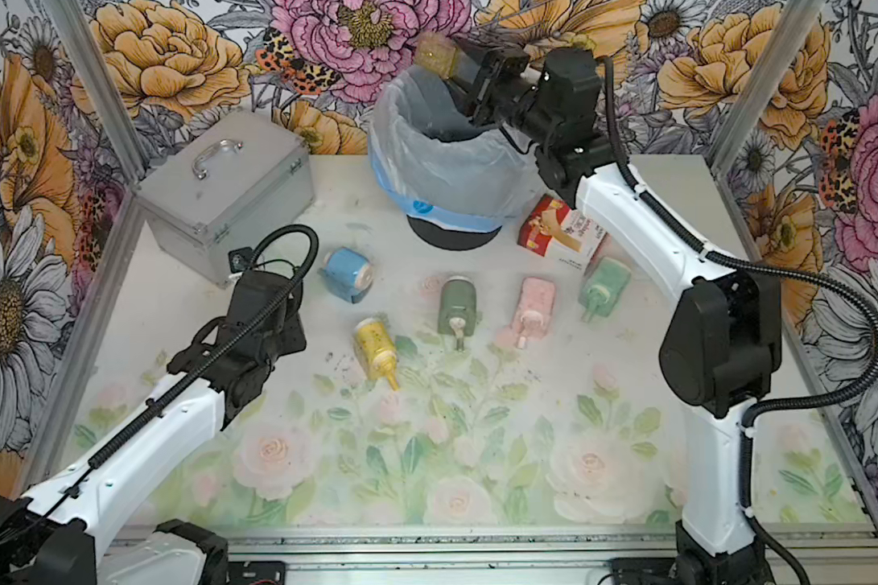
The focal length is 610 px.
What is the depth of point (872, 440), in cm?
88.4
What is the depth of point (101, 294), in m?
1.085
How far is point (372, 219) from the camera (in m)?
1.139
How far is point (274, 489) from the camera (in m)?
0.839
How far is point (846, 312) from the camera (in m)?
0.931
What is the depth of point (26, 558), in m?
0.451
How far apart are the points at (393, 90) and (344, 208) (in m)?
0.296
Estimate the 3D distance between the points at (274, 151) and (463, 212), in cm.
33.7
